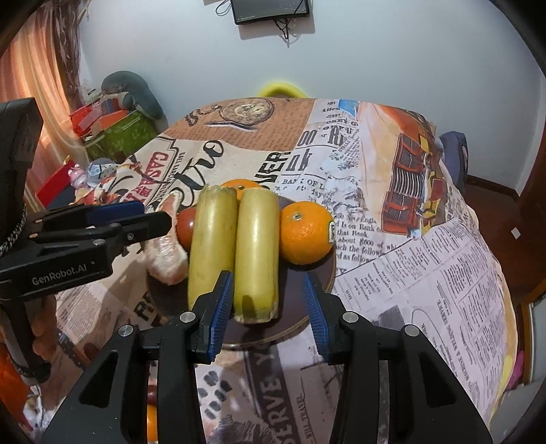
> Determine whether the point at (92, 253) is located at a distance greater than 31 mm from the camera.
yes
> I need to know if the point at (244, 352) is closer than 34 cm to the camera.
yes
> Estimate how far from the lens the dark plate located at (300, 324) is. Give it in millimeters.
149 mm
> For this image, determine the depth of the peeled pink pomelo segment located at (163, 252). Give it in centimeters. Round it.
18 cm
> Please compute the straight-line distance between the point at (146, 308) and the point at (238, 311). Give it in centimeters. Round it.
11 cm
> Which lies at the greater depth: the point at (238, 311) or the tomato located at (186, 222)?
the tomato located at (186, 222)
